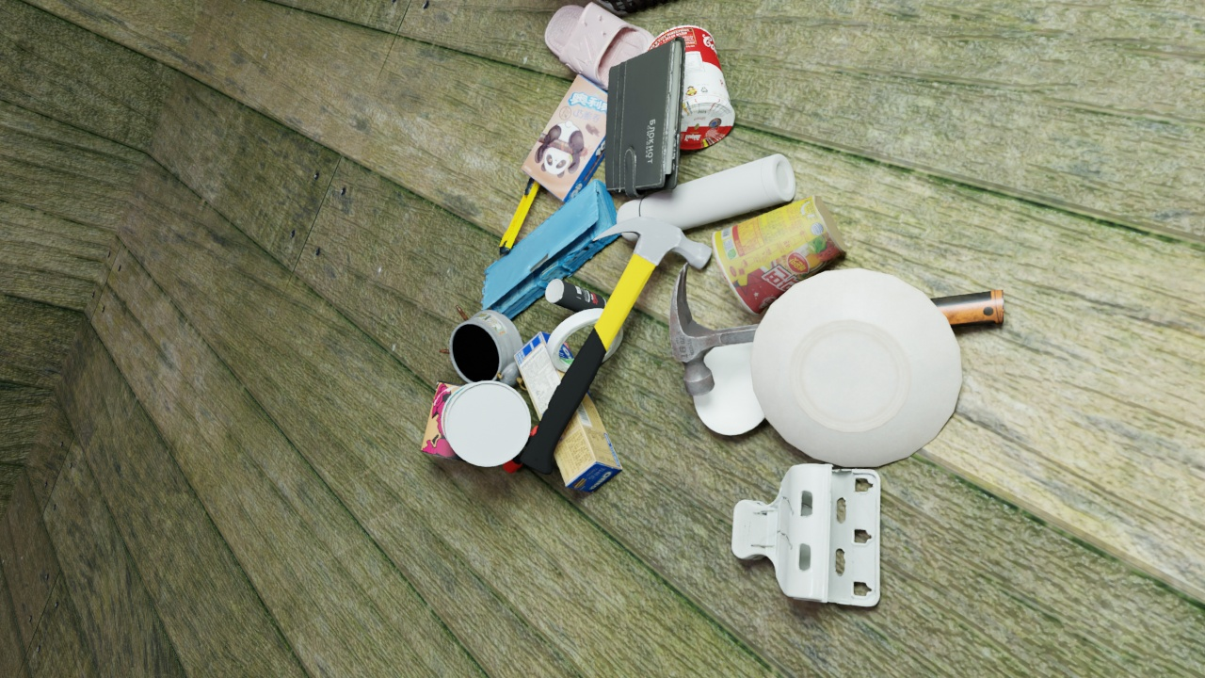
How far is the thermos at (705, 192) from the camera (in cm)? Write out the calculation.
Edge pixels: (617, 222), (792, 168)
Real size across the view ≈ 21.3 cm
Size in pixels = √((792 - 617)² + (222 - 168)²) = 183 px
Focal length ≈ 860 px
Distance = focal length × real size / size in pixels = 860 × 21.3 / 183 = 100.1 cm
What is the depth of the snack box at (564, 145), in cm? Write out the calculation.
Edge pixels: (604, 91), (544, 188)
Real size across the view ≈ 15.5 cm
Size in pixels = √((604 - 544)² + (188 - 91)²) = 114 px
Distance = focal length × real size / size in pixels = 860 × 15.5 / 114 = 116.9 cm
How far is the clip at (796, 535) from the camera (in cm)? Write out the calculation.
Edge pixels: (731, 535), (880, 535)
Real size across the view ≈ 14.1 cm
Size in pixels = 880 - 731 = 149 px
Distance = focal length × real size / size in pixels = 860 × 14.1 / 149 = 81.4 cm
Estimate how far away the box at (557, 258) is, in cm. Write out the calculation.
Edge pixels: (482, 309), (613, 201)
Real size across the view ≈ 22.8 cm
Size in pixels = √((613 - 482)² + (309 - 201)²) = 170 px
Distance = focal length × real size / size in pixels = 860 × 22.8 / 170 = 115.3 cm
